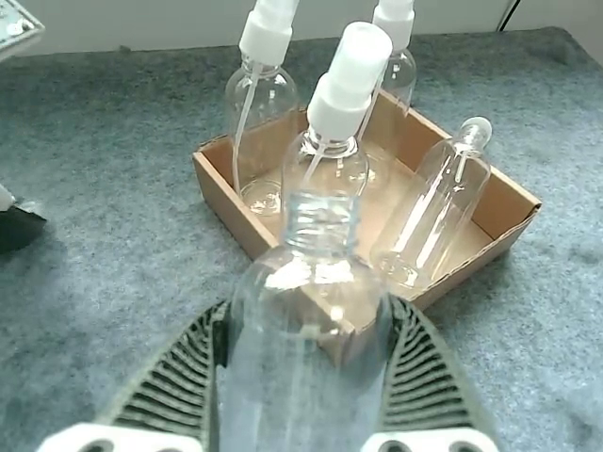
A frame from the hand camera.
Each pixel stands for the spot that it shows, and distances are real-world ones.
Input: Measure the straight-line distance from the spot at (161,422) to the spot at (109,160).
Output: My estimate is 27.9cm.
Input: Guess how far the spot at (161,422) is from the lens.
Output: About 8.1cm.
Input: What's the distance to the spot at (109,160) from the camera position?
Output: About 31.7cm from the camera.
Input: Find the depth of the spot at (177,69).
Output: I'd say 40.3cm.
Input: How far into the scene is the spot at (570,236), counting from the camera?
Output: Depth: 30.0cm.
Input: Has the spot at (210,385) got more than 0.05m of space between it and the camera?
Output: yes
